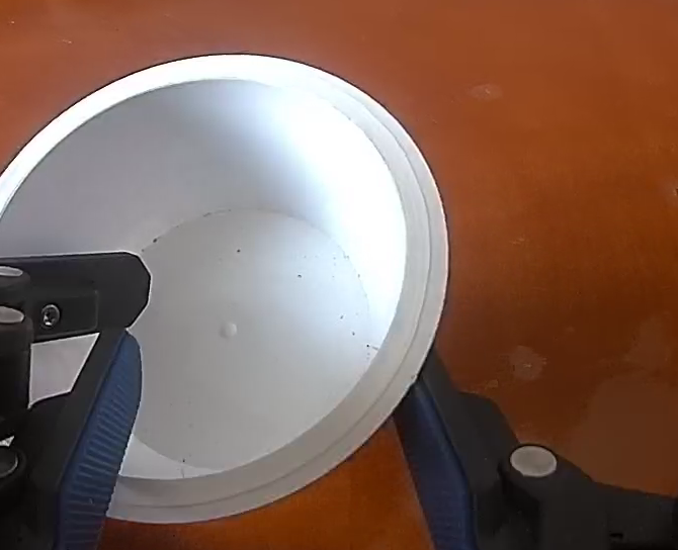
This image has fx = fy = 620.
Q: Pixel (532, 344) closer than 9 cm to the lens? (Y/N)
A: N
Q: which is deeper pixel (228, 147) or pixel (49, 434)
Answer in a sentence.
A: Of pixel (228, 147) and pixel (49, 434), the one sitting further away is pixel (228, 147).
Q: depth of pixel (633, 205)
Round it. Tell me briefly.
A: The camera depth at pixel (633, 205) is 23 cm.
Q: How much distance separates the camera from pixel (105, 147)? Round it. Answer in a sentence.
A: The estimated depth of pixel (105, 147) from the camera is 15 cm.
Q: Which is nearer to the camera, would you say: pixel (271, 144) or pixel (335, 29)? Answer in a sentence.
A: Between pixel (335, 29) and pixel (271, 144), the nearer to the camera turns out to be pixel (271, 144).
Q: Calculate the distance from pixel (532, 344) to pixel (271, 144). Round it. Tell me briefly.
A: The 3D distance between pixel (532, 344) and pixel (271, 144) comes to 11 cm.
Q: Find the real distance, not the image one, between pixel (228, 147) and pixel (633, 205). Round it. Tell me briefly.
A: The Euclidean distance from pixel (228, 147) to pixel (633, 205) measures 16 cm.
